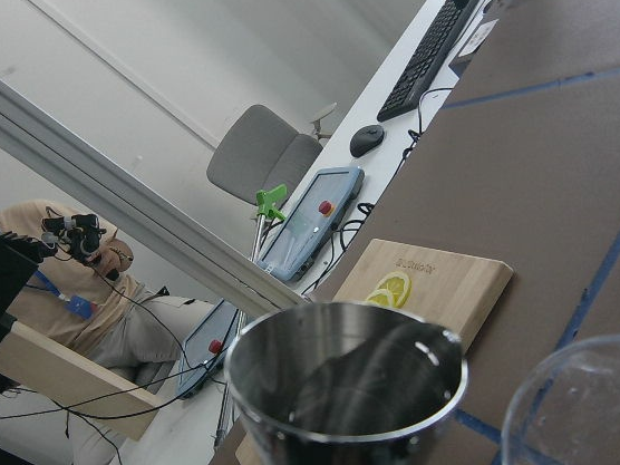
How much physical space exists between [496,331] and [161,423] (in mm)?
981

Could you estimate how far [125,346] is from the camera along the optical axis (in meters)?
1.607

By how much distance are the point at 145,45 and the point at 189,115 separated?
14.88 inches

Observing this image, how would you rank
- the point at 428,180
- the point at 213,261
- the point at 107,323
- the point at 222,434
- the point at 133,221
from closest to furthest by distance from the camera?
the point at 133,221 < the point at 213,261 < the point at 428,180 < the point at 222,434 < the point at 107,323

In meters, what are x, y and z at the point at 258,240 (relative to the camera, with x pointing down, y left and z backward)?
(0.018, 0.122, -1.216)

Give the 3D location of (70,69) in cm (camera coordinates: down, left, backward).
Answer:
(-73.9, 108.5, -232.9)

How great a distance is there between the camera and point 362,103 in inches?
57.96

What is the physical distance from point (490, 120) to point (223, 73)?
2.164 meters

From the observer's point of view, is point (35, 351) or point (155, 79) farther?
point (155, 79)

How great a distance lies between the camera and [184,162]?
8.409 feet

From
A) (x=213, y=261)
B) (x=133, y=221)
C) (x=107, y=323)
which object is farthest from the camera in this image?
(x=107, y=323)

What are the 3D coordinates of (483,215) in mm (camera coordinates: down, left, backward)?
(-18, -190, -573)

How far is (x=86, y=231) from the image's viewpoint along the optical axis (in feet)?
4.019

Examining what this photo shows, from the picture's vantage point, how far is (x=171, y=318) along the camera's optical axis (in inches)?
59.72

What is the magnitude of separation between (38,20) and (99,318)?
4.832 ft

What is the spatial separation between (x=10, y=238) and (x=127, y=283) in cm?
59.1

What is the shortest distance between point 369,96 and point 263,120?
2.988 ft

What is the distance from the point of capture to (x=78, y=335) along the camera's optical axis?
5.231ft

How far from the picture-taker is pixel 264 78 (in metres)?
2.720

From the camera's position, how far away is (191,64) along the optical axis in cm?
255.8

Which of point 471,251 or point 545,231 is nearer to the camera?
point 545,231

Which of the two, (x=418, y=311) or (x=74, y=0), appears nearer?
(x=418, y=311)

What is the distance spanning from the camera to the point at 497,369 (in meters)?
0.436
